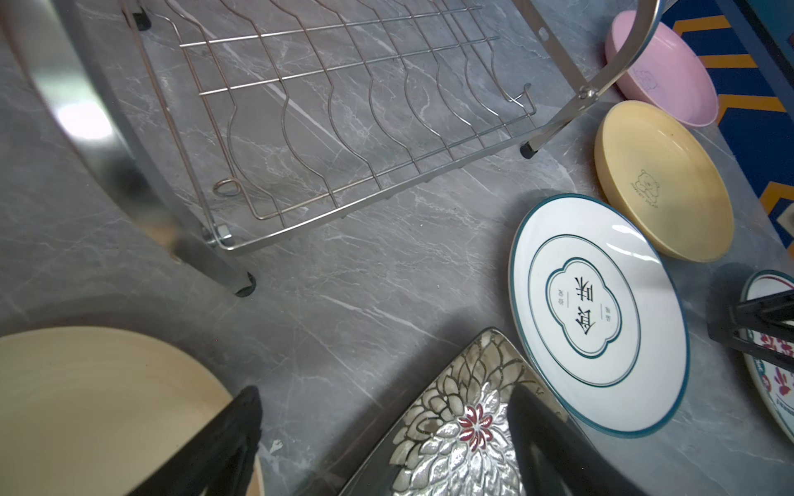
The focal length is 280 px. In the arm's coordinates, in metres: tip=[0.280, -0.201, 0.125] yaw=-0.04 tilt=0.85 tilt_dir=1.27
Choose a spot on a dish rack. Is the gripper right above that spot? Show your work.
Dish rack: at (86, 120)
Where the gripper would land: (338, 377)
Gap right in the image: about -0.086 m
Gap up in the image: about 0.067 m
Image right, in the arm's axes = (cos(yaw), sin(yaw)) = (cos(-0.04), sin(-0.04)) = (0.999, -0.040)
Image up, in the arm's axes = (-sin(yaw), cos(yaw)) = (0.040, 0.999)
Move = gap right * image right + gap up * image up = -0.086 * (0.999, -0.040) + 0.067 * (0.040, 0.999) = (-0.083, 0.070) m
Goal = tip + move = (0.280, -0.201) + (-0.083, 0.070) = (0.197, -0.131) m
Length of the move = sqrt((-0.083)^2 + 0.070^2) = 0.109 m
Lined up (within 0.02 m)? 0.109 >= 0.02, so no
